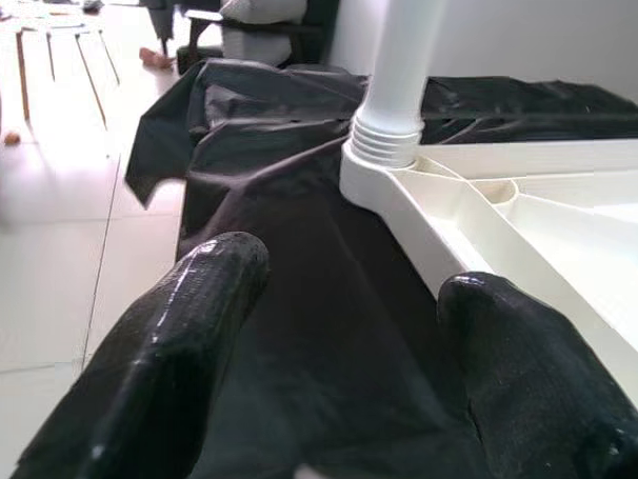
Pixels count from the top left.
> Depth of the corner socket at (369, 181) from the viewer? A rough figure will do.
around 304mm
> Measured from the camera, is the point at (444, 165) farther than the point at (252, 137)?
no
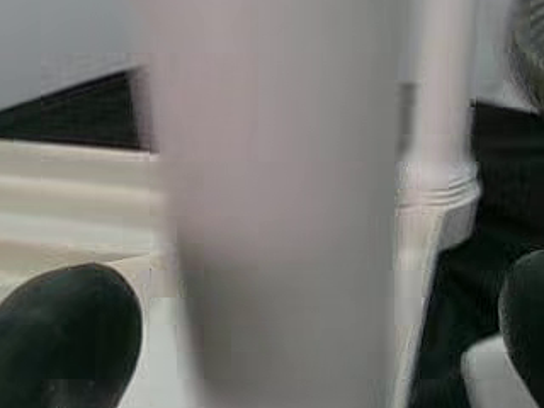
> Depth of the point at (19, 323) from the viewer? A rough figure will do.
around 75mm
> Measured from the camera, is the point at (430, 215) farther than the point at (48, 344)?
yes
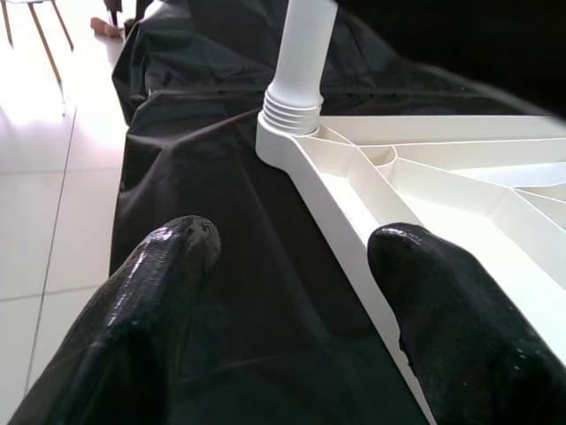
> Depth of the point at (404, 246) from the viewer? A rough figure will do.
around 85mm
> Measured from the camera, is the point at (348, 293) farther than the leg socket at (293, 120)?
no
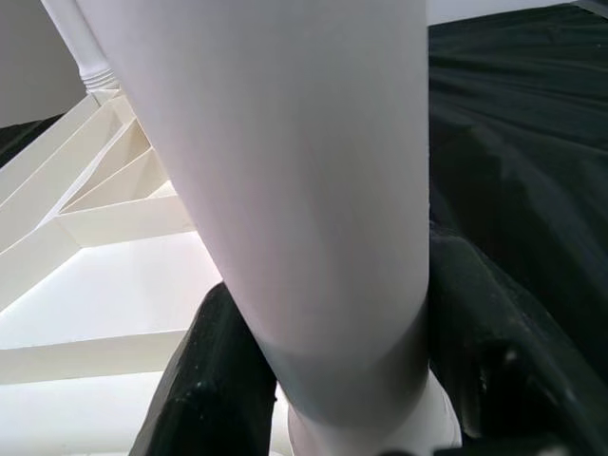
> Depth of the point at (281, 261) from the viewer? A rough figure will do.
around 53mm
